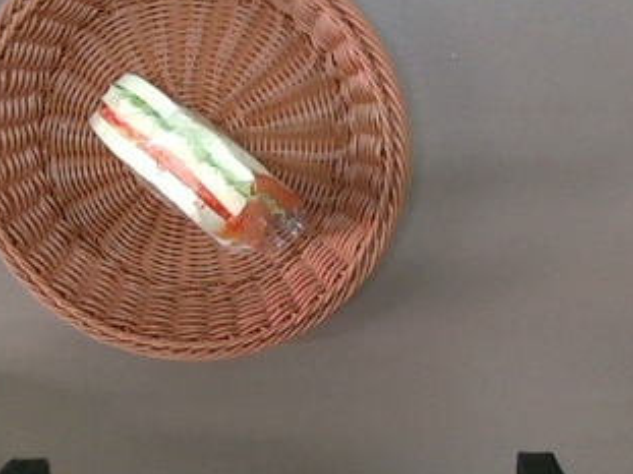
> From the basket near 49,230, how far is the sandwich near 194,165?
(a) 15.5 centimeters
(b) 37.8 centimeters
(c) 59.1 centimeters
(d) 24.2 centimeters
a
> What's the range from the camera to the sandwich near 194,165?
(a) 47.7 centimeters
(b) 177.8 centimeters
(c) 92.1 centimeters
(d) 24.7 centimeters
a
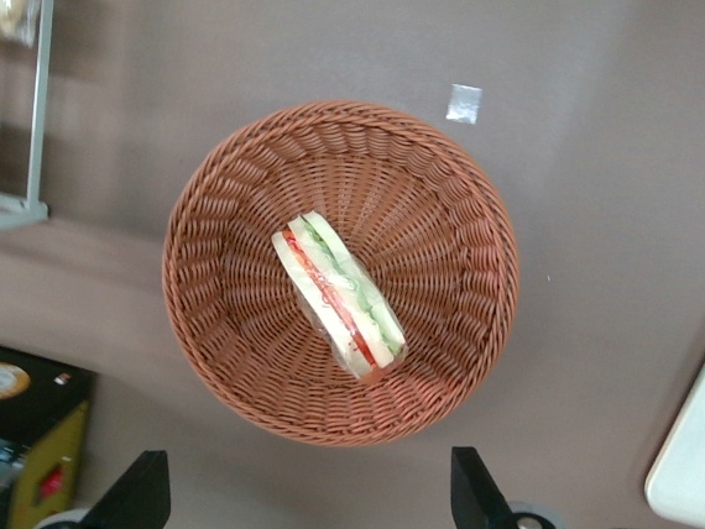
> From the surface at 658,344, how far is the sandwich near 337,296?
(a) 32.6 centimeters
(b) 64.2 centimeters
a
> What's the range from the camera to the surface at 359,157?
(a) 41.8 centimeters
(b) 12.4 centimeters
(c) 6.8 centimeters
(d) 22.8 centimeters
a
